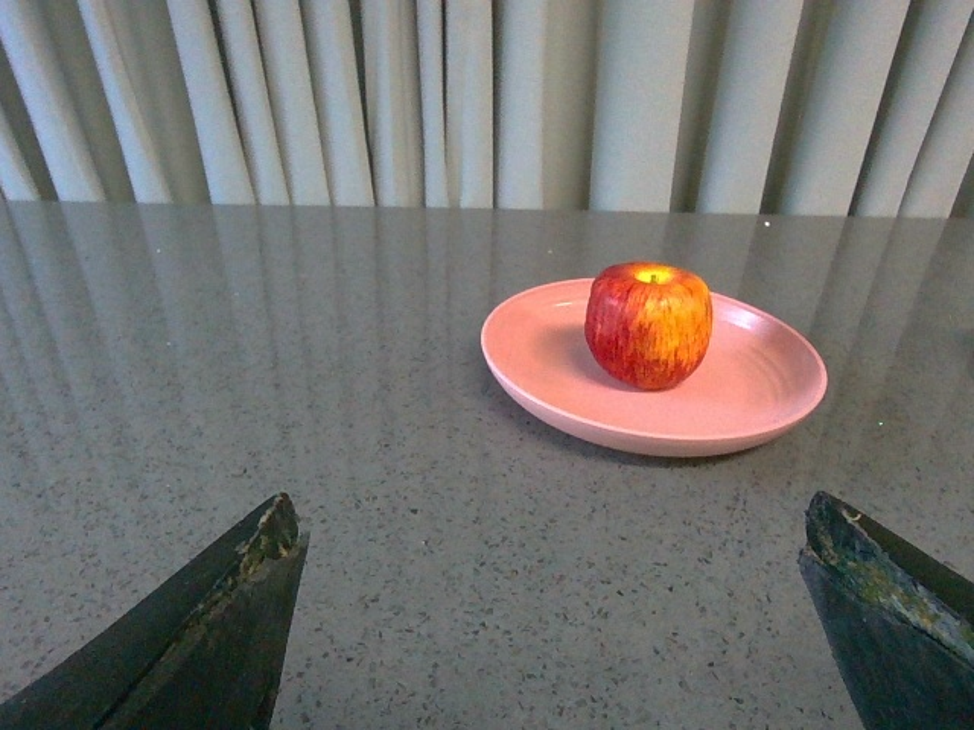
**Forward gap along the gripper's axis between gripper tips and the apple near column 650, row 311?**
Approximately 0.213 meters.

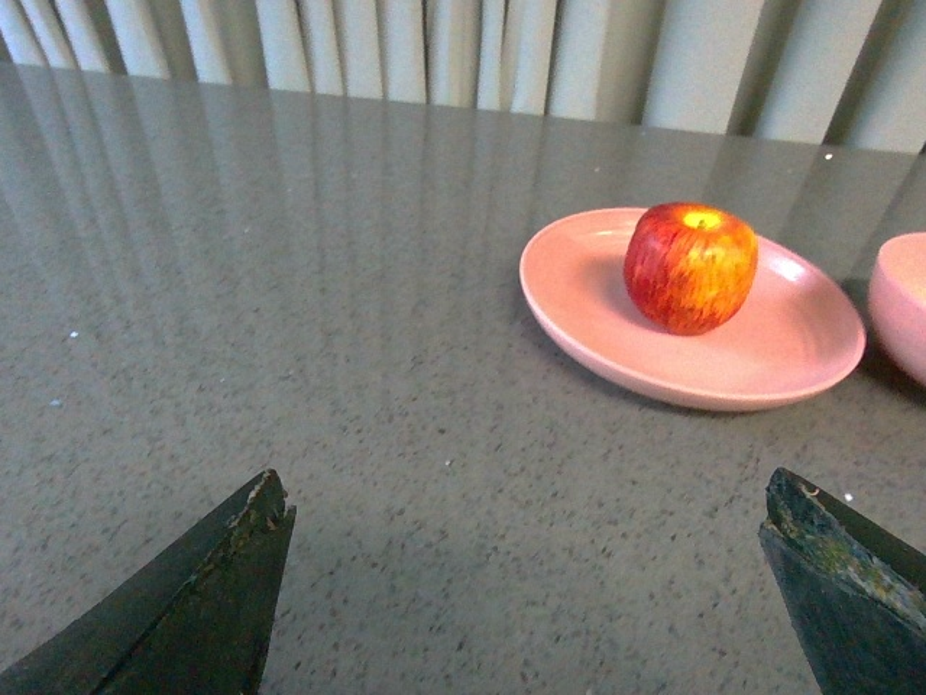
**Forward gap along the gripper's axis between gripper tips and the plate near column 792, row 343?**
Approximately 0.216 meters.

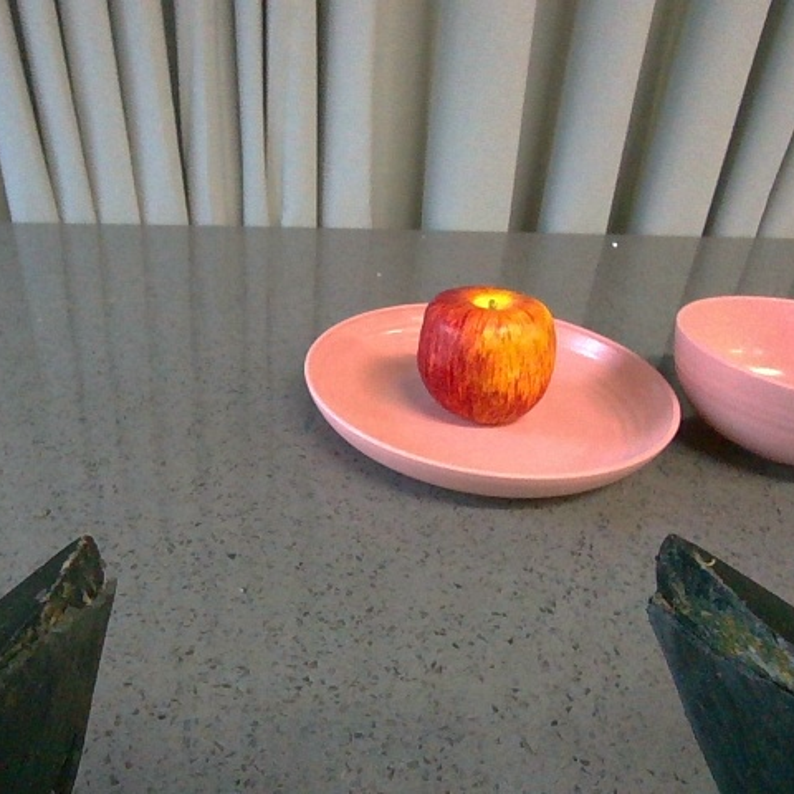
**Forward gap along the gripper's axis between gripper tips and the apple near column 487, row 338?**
Approximately 0.213 meters.

